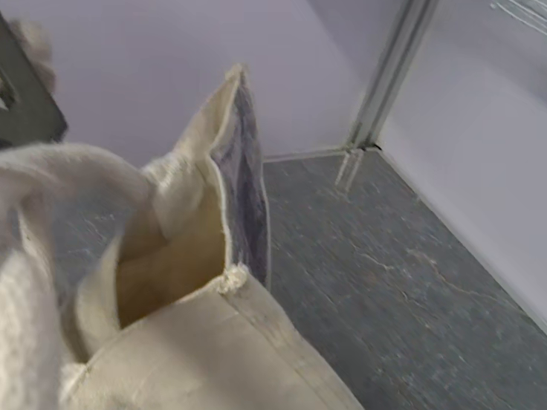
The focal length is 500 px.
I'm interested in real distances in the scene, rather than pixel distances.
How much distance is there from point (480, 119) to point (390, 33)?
0.174 metres

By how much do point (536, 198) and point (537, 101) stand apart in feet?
0.338

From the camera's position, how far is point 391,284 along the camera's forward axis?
62.1cm

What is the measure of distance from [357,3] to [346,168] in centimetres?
20.7

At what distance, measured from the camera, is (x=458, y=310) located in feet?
2.030

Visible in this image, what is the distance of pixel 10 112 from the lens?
0.144 m

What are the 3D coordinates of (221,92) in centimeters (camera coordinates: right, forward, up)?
(-2.2, 20.0, 4.1)

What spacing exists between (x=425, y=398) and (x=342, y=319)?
0.104 metres

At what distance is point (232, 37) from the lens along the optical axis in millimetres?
674

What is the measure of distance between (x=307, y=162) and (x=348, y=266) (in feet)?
0.641

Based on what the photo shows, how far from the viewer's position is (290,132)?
827 millimetres

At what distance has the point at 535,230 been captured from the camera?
0.671 metres

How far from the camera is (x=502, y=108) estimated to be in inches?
27.56

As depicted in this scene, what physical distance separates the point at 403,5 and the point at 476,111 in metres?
0.172

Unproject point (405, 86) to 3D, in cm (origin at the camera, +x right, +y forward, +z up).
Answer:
(18.1, 82.5, 15.9)

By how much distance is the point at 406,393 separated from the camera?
513mm

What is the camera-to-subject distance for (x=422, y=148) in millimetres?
804

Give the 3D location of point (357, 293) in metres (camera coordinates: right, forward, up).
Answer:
(0.089, 0.598, -0.096)
